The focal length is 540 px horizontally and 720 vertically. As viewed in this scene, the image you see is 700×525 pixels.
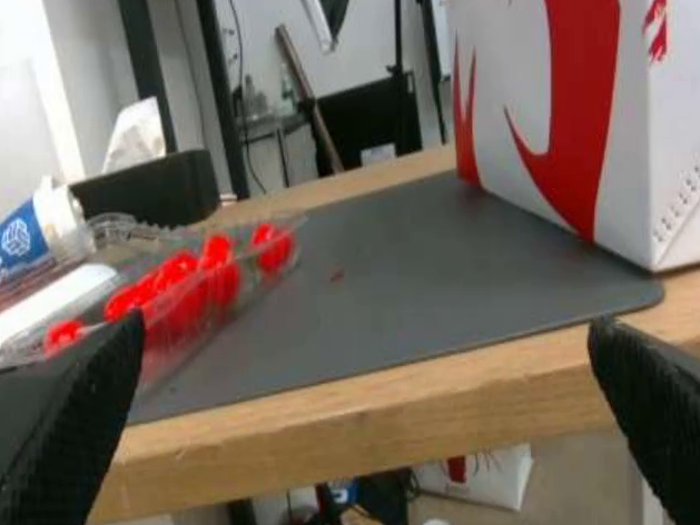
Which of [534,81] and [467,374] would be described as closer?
[467,374]

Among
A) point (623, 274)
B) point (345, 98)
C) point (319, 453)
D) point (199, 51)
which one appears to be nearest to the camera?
point (319, 453)

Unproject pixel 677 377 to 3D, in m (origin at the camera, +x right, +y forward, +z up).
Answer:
(0.056, 0.094, -0.015)

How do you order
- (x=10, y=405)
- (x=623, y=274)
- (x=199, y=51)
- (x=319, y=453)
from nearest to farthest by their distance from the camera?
1. (x=10, y=405)
2. (x=319, y=453)
3. (x=623, y=274)
4. (x=199, y=51)

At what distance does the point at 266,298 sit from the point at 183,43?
95.8 centimetres

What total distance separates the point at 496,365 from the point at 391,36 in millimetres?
2624

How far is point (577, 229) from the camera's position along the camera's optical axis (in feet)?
0.996

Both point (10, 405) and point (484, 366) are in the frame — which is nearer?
point (10, 405)

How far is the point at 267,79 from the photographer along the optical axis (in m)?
2.732

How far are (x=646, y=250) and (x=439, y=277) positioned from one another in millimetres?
106

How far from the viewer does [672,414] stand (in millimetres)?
95

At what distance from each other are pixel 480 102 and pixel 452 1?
0.200ft

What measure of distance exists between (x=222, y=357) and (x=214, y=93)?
1232mm

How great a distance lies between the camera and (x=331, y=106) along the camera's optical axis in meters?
2.749

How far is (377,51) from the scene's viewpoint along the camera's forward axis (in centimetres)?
271.6

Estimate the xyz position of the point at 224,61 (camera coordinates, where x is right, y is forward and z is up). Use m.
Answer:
(-0.330, 1.429, 0.394)

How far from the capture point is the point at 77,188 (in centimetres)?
76.3

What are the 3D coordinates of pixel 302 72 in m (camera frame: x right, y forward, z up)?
(-0.232, 2.650, 0.685)

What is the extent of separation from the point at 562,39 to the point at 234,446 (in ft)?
0.703

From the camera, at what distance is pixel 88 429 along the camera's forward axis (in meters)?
0.091

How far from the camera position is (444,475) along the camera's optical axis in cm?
151.7

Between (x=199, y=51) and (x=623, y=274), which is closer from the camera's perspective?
(x=623, y=274)

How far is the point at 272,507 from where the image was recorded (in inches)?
54.45
